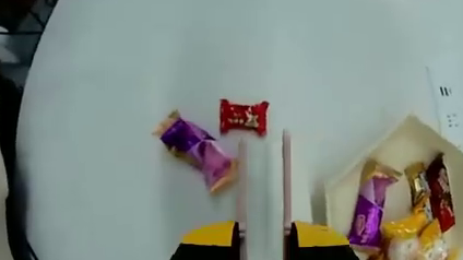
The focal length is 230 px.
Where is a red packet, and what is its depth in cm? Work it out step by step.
Position in the image: (236, 117)
Endpoints: (219, 116), (265, 119)
Size in the image = sqrt((265 - 219)^2 + (119 - 116)^2) = 46 px
True size: about 4.0 cm
Distance = focal length * true size / size in the image = 230 * 4.0 / 46 = 20.0 cm
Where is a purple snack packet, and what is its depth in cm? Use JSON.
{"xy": [377, 177], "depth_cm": 18.8}
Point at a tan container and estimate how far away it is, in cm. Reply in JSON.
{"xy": [413, 142], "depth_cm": 20.6}
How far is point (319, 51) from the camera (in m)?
0.239
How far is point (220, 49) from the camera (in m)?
0.228
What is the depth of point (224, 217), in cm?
18.5
